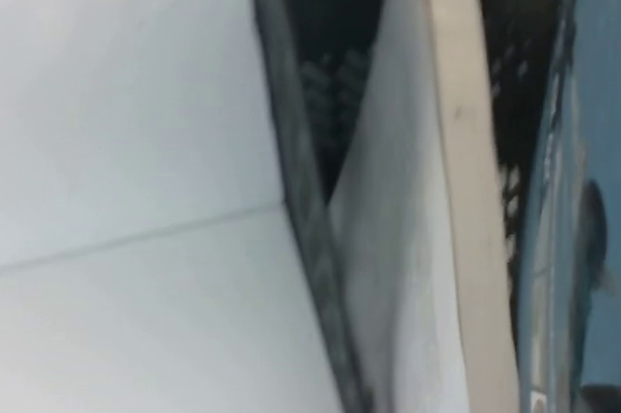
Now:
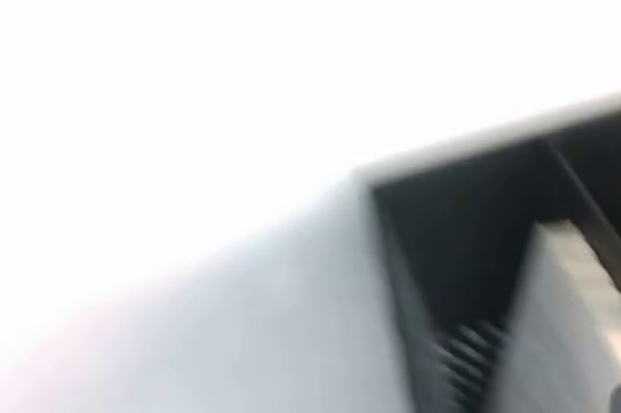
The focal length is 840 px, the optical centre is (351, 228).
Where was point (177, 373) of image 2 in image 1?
[38, 76]
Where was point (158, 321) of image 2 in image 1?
[8, 6]
